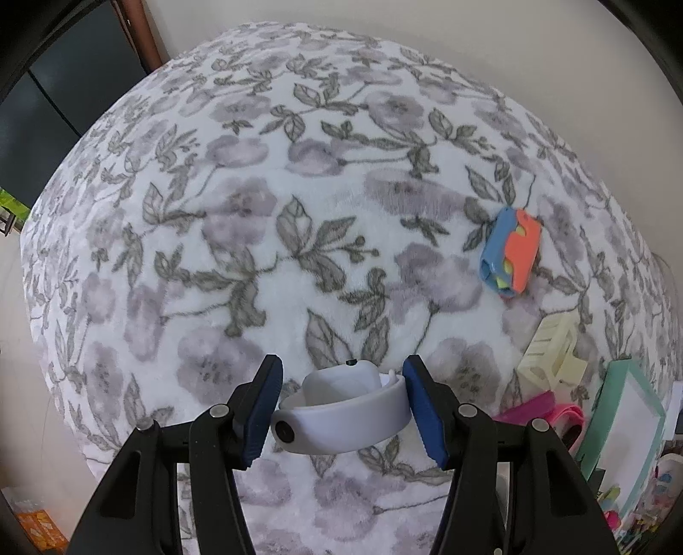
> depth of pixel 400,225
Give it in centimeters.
About 18.4 centimeters
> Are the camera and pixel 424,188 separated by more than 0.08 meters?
Yes
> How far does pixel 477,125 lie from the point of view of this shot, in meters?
About 0.218 meters
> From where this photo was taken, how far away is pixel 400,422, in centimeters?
About 8.9 centimeters
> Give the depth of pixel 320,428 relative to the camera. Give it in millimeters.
About 81 millimeters
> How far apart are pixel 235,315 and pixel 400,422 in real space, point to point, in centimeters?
About 12.7 centimeters
